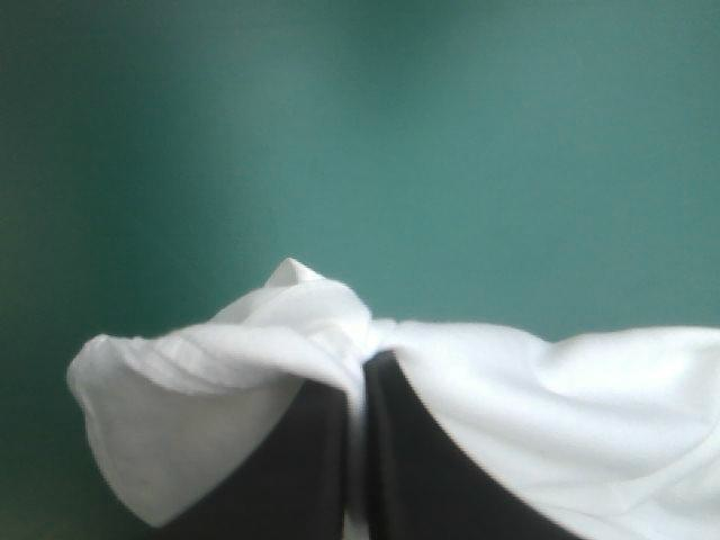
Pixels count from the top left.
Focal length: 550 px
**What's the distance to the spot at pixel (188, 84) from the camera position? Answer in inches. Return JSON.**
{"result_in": 15.6}

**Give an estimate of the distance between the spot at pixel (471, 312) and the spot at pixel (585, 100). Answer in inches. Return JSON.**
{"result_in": 8.0}

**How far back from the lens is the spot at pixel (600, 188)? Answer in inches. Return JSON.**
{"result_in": 16.1}

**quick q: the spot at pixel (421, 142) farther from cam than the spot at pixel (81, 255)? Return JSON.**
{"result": true}

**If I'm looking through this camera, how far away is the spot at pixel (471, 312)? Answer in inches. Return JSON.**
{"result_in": 14.2}

